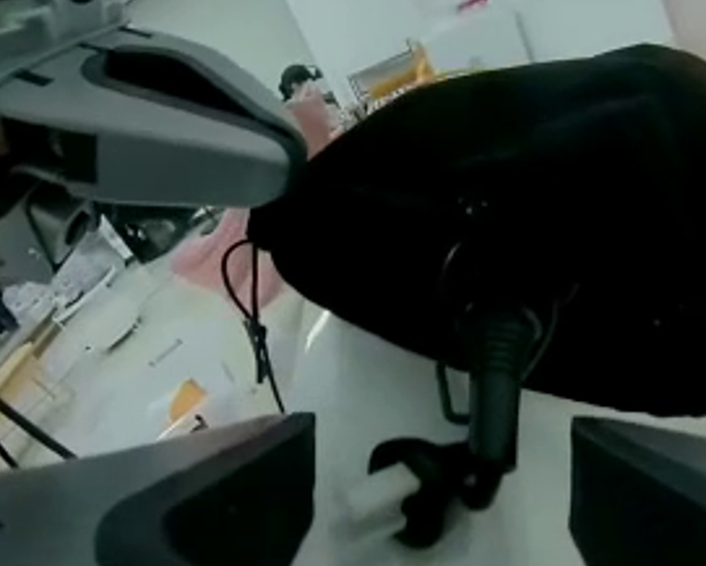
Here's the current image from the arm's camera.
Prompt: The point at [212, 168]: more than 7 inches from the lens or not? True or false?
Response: false

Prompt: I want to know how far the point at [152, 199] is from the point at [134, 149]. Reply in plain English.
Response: Around 0.7 inches.

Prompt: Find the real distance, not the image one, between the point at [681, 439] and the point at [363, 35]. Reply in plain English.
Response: About 143.8 inches, straight-line.

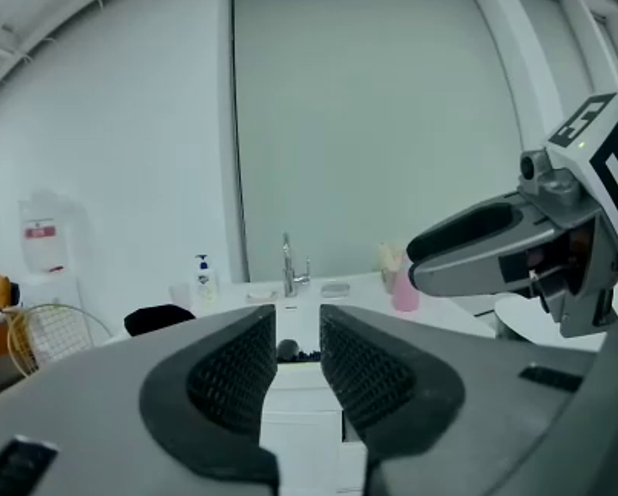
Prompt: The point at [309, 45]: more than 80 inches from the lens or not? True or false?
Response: false

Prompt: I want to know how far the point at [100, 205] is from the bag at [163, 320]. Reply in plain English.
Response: Around 32.0 inches.

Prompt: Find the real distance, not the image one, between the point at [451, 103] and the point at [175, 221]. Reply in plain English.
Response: About 58.6 inches, straight-line.

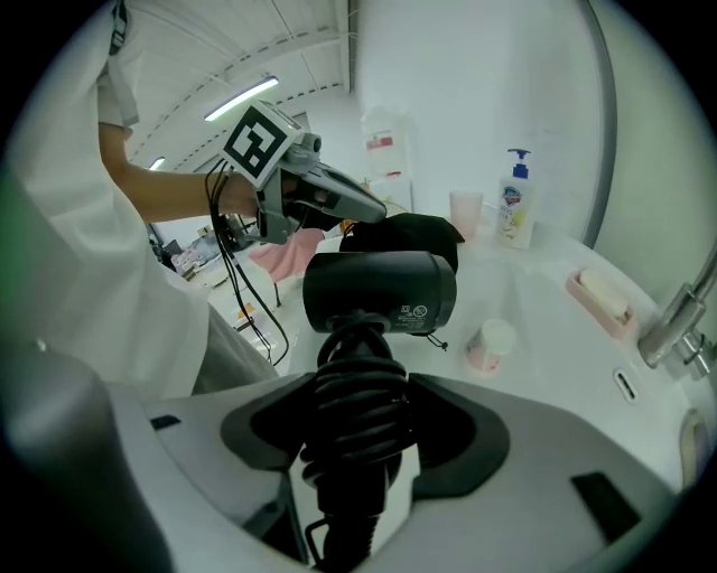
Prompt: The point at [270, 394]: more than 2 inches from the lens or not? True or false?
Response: true

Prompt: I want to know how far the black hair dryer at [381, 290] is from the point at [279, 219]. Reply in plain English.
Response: Around 6.2 inches.

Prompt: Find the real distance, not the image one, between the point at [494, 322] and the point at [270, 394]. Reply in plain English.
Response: About 10.9 inches, straight-line.

